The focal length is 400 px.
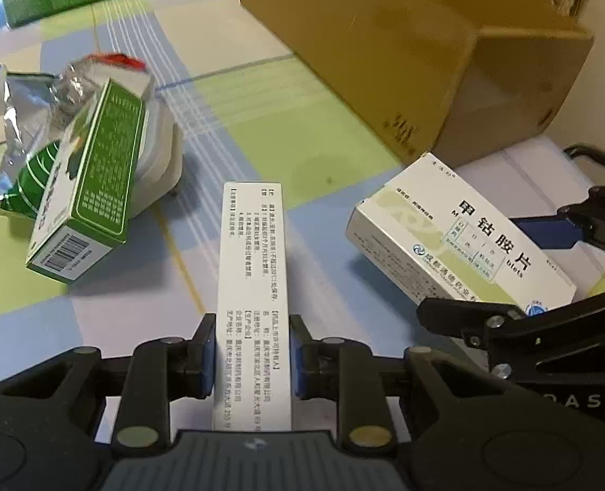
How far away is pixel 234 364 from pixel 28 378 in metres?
0.07

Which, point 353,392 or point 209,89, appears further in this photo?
point 209,89

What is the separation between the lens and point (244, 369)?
0.411 ft

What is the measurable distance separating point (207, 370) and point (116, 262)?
0.14m

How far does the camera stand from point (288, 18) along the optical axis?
347mm

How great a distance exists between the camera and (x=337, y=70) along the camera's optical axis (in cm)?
31.7

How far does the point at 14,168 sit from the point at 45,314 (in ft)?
0.31

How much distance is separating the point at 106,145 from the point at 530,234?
0.756 ft

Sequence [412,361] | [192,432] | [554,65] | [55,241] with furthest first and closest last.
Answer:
[554,65]
[55,241]
[412,361]
[192,432]

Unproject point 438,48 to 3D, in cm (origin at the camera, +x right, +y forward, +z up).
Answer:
(8.7, 21.3, 11.8)

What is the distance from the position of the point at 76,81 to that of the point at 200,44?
0.18 metres

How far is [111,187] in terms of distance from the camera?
172 mm

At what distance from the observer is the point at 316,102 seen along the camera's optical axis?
0.33 m

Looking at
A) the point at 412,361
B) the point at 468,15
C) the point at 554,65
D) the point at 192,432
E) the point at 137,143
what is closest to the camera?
the point at 192,432

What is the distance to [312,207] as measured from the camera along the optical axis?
10.34 inches

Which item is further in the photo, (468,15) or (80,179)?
(468,15)

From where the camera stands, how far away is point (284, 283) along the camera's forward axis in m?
0.14

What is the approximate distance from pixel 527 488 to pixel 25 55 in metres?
0.51

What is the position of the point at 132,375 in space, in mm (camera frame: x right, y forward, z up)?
(-38, 81, -30)

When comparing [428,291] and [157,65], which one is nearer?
[428,291]

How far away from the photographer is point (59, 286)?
0.20 meters

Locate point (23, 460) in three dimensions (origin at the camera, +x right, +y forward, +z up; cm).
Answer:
(-4.3, 4.4, -3.5)

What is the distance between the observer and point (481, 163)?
313mm
